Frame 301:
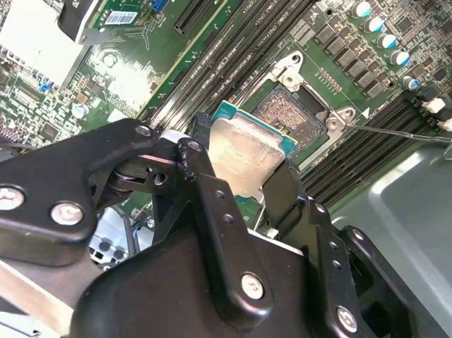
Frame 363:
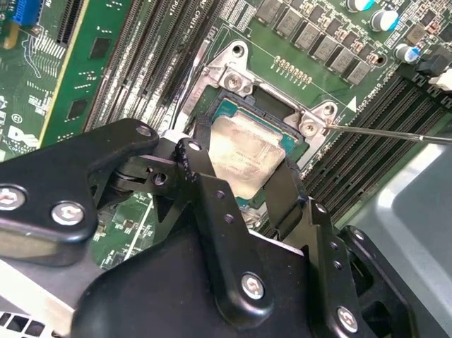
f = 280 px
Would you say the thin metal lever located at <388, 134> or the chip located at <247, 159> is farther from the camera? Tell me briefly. Looks like the chip.
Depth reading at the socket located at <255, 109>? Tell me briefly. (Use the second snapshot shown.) Around 6 inches.
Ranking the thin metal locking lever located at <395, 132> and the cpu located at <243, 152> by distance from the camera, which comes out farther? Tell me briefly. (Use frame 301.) The more distant is the thin metal locking lever.
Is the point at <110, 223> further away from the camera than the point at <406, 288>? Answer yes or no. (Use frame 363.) Yes
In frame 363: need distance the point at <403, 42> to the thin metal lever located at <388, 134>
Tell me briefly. About 2 inches, straight-line.
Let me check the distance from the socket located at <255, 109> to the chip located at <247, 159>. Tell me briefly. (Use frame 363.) I get 1 inch.
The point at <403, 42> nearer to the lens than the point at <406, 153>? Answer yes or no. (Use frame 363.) Yes
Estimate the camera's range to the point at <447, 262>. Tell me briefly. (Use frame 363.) Approximately 5 inches.
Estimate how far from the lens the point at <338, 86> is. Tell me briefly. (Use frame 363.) The point at <338, 86> sits about 6 inches away.
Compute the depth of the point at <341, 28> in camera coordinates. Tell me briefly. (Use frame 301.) Looks like 7 inches.
